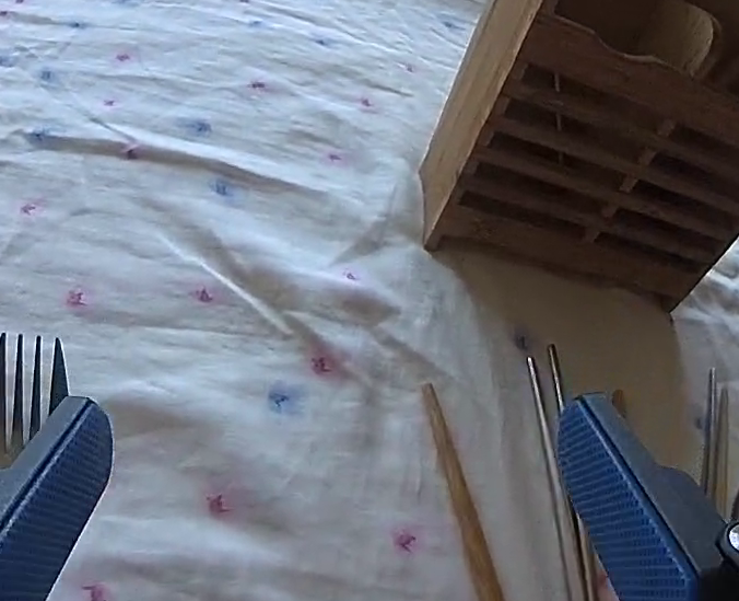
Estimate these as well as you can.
The surface at <732, 487> and the surface at <531, 18>: which is further from the camera? Answer: That would be the surface at <732, 487>.
I want to know how far the surface at <719, 466> is from the camera. Answer: Somewhere near 0.261m.
Determine the distance from the surface at <619, 539> to the surface at <234, 237>. Answer: I'd say 0.198m.
From this vantage point, how far off is the surface at <703, 20>? Answer: I'd say 0.220m.
How far off is the surface at <619, 539> from whoever took this picture? Answer: It's 0.091m away.
